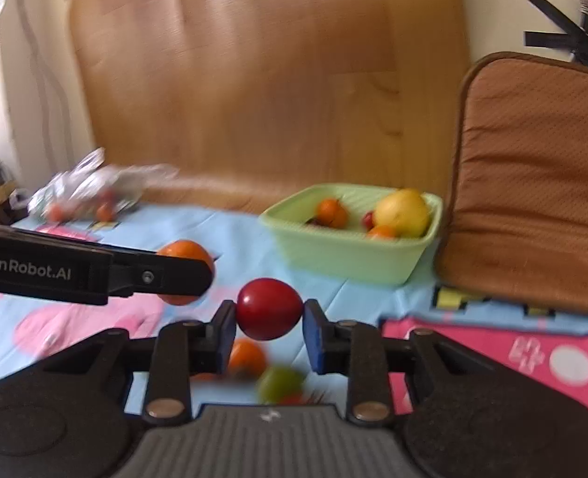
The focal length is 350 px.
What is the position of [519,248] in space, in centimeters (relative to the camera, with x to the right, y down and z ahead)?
(25.3, 1.3, 33.0)

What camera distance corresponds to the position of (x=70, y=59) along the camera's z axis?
0.607 m

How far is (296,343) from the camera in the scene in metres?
0.255

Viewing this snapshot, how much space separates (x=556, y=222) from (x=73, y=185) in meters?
0.742

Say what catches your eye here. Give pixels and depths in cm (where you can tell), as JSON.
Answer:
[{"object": "yellow fruit", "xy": [401, 212], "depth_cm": 36.1}, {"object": "red tomato", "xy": [269, 309], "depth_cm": 13.4}, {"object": "mandarin", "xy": [183, 251]}, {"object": "light green tub", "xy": [351, 256], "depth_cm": 30.7}]

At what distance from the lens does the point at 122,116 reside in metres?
0.616

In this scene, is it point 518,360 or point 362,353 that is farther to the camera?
point 518,360

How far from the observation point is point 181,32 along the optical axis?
1.525 ft

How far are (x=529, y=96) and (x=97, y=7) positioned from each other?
74.7 cm

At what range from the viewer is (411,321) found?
0.263 m

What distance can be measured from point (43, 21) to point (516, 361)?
1.083m

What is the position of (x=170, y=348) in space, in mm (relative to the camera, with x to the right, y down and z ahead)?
(-30, 28, 80)

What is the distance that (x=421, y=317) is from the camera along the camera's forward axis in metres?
0.267

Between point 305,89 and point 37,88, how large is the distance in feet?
2.307

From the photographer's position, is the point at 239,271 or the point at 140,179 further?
the point at 140,179

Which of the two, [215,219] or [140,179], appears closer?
[215,219]

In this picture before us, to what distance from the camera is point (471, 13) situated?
300 millimetres

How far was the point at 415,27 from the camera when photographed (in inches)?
12.78
